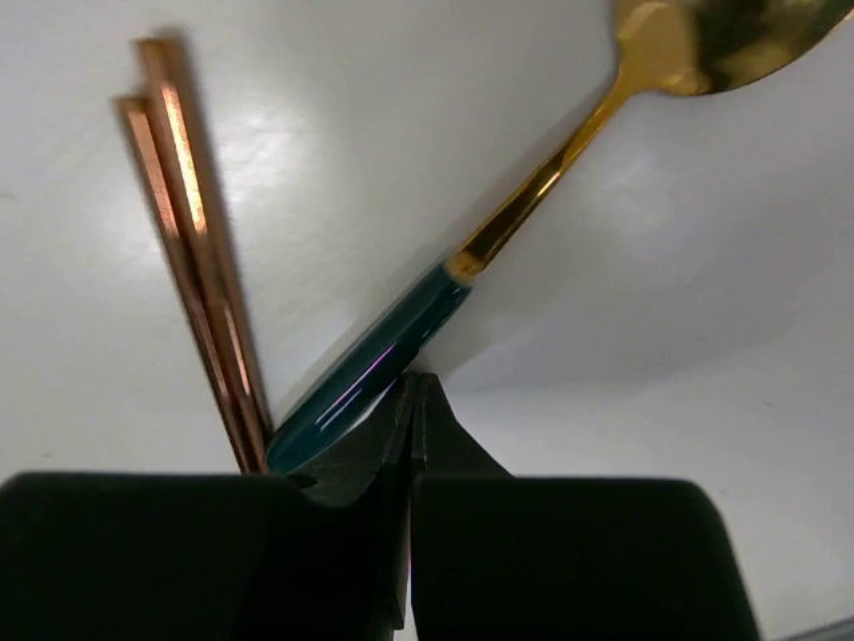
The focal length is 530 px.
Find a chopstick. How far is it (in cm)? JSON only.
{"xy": [162, 120], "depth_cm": 10.8}
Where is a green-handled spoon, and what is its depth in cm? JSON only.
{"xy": [683, 47], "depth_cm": 10.0}
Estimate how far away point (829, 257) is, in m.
0.130
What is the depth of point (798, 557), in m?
0.199
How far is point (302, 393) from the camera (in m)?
0.151
